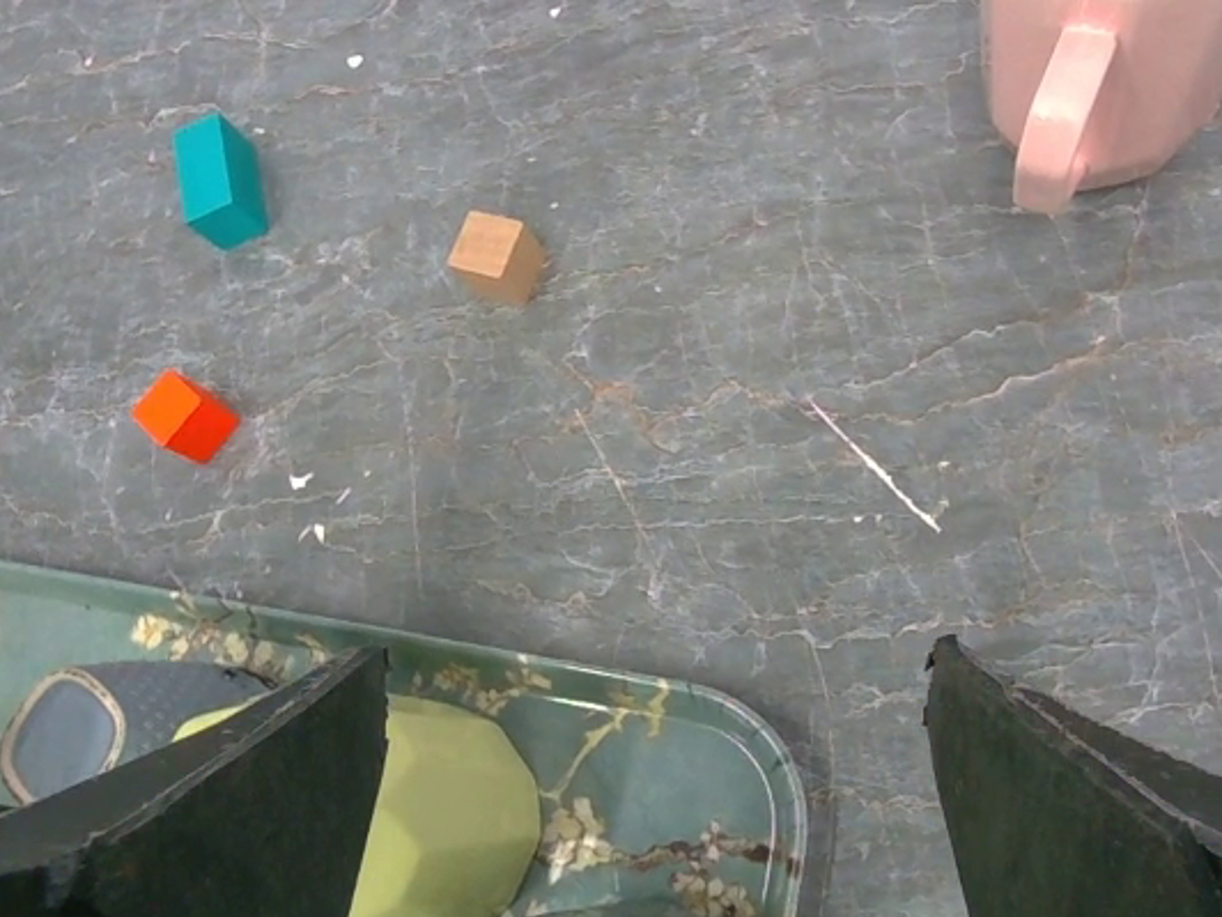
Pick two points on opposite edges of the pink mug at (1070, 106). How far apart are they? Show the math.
Real size ≈ 6.7 cm
Endpoints: (991, 106), (1216, 106)
Apparent size = 1216 − 991 = 225 px
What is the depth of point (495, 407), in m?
0.39
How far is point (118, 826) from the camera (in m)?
0.08
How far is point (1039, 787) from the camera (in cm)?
10.5
